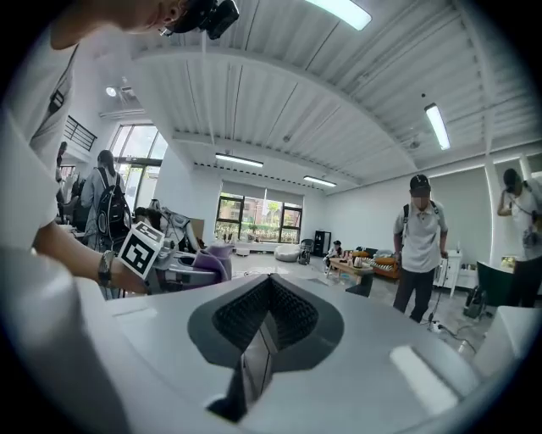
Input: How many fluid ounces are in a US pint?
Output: 16 fluid ounces
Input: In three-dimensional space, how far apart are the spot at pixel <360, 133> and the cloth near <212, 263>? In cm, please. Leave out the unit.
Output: 288
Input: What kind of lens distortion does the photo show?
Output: It has a wide fisheye look, with curved lines and dark corners.
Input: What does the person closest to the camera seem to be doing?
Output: Handling or demonstrating gripper equipment
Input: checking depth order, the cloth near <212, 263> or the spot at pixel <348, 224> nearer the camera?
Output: cloth near <212, 263>
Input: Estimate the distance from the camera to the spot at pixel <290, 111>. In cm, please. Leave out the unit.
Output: 175
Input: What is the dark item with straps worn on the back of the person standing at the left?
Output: It is a backpack.
